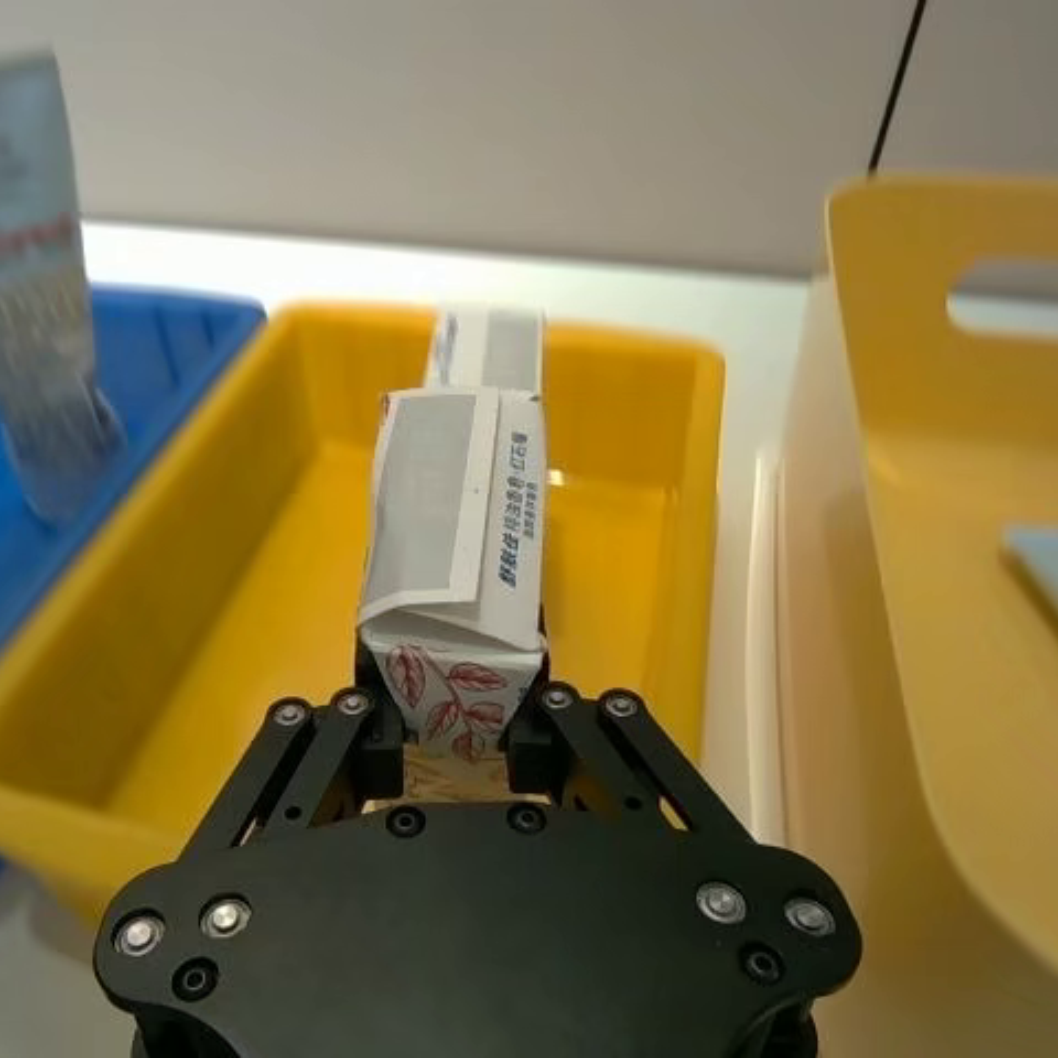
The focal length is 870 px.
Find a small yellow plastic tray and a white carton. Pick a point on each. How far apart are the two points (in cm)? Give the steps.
Small yellow plastic tray: pixel (206, 607), depth ≈ 30.4 cm
White carton: pixel (450, 594), depth ≈ 15.0 cm
Gap across the image ≈ 8.1 cm
Depth gap = 30.4 − 15.0 = 15.4 cm
Straight-line distance = √(gap across the image² + depth gap²) = √(8.1² + 15.4²) = 17.4 cm
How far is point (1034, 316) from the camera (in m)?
0.434
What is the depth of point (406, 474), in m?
0.162
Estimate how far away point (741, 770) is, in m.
0.268
